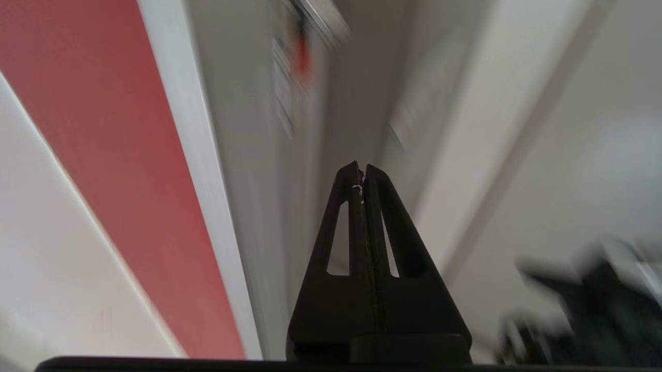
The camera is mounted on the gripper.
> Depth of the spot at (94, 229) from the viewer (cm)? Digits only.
33.3
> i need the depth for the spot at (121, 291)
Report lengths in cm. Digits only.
38.7
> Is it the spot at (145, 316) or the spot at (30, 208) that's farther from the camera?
spot at (145, 316)
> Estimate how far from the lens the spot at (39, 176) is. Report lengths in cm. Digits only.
27.5
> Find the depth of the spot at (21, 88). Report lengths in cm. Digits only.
24.1
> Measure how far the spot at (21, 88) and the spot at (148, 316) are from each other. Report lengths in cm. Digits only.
31.4
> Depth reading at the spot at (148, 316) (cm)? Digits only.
44.1
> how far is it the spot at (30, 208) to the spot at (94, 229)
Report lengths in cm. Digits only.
6.2
